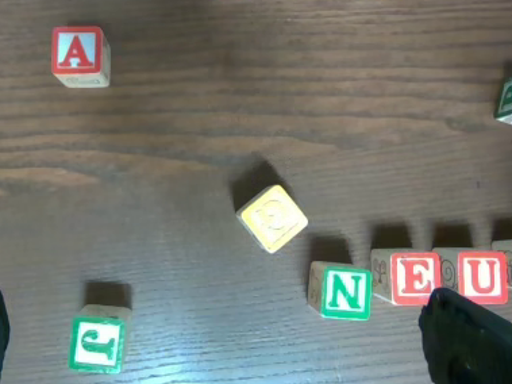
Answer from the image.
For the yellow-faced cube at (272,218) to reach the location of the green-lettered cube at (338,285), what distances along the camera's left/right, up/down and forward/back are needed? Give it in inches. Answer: Right: 1.5 inches, then down: 1.6 inches, then back: 0.1 inches.
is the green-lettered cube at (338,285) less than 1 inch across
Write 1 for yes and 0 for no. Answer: 0
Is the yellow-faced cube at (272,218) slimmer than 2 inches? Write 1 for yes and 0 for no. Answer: 1
